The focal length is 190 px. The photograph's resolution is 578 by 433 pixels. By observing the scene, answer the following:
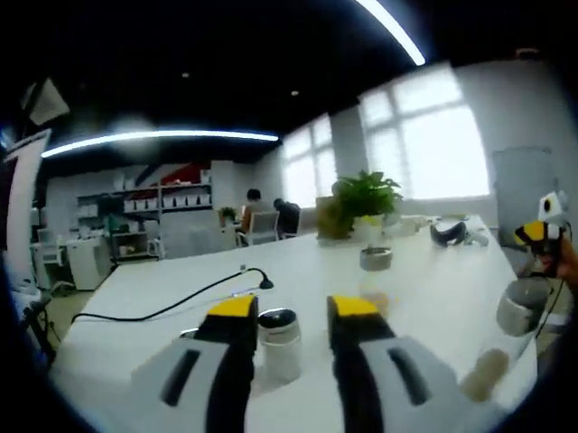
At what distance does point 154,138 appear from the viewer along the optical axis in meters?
3.30

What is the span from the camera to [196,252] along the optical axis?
3.930 ft

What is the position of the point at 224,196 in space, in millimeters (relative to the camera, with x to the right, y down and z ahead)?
(-1884, -479, 4864)

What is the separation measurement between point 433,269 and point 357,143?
271.4 cm

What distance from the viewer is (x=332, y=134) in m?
3.12

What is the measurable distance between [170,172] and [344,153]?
432.4 centimetres

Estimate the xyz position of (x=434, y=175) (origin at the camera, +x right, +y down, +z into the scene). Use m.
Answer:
(1.736, -0.474, 1.824)

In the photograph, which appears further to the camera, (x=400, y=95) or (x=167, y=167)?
(x=167, y=167)

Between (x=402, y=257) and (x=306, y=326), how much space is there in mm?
464

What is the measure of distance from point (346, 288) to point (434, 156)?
229.2cm

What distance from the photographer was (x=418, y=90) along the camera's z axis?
1716mm

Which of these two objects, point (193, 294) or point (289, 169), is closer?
point (193, 294)

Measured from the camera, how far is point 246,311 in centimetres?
8.6

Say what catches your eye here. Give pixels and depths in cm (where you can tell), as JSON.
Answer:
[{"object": "clear black-capped seasoning bottle", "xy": [278, 343]}, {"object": "white worktop", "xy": [163, 289], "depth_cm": 42.8}]

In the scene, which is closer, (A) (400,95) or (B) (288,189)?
(A) (400,95)

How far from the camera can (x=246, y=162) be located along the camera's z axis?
5.36 meters

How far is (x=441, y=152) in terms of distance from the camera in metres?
1.70

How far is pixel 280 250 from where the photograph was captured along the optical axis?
3.077ft
